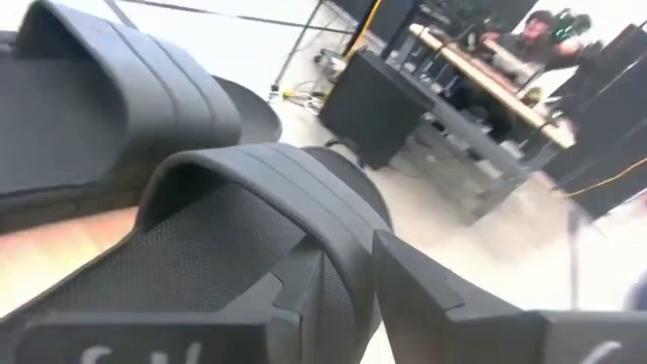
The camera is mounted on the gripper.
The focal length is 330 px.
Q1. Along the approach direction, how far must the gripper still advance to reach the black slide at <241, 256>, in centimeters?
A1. approximately 3.7 centimeters

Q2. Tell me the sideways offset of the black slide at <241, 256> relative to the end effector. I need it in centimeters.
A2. left by 4.9 centimeters

